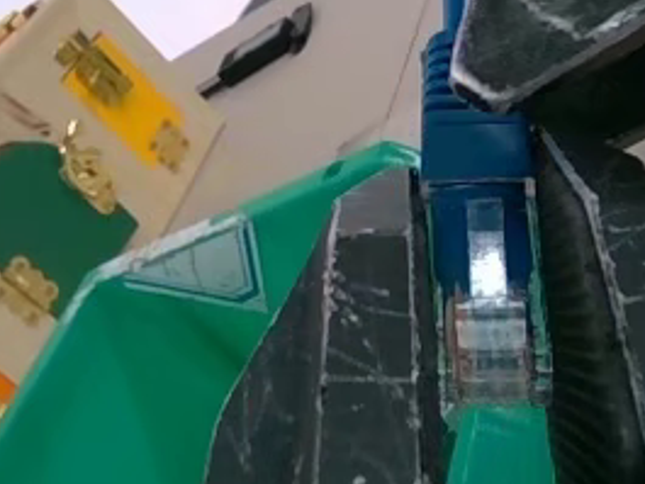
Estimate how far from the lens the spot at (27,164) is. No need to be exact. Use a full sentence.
The spot at (27,164) is at a depth of 495 mm.
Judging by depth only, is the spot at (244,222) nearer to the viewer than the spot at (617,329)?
No
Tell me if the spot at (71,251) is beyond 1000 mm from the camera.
No
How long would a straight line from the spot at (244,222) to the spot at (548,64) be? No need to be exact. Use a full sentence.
The real-world distance between the spot at (244,222) and the spot at (548,64) is approximately 211 mm.
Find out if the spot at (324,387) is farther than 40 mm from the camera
Yes
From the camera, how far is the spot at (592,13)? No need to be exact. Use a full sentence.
The spot at (592,13) appears at a camera distance of 80 mm.
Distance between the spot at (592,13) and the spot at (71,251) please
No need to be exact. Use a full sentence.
The distance from the spot at (592,13) to the spot at (71,251) is 447 mm.
